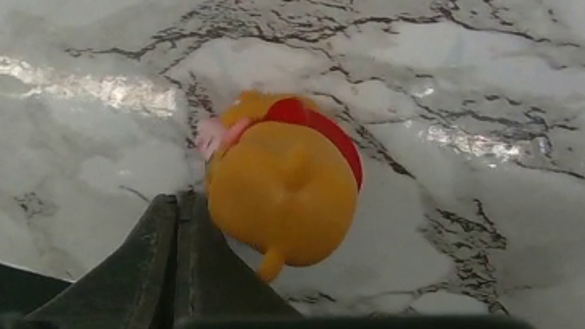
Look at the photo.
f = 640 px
Measured across, the orange-yellow bear toy comes to 0.03 meters.
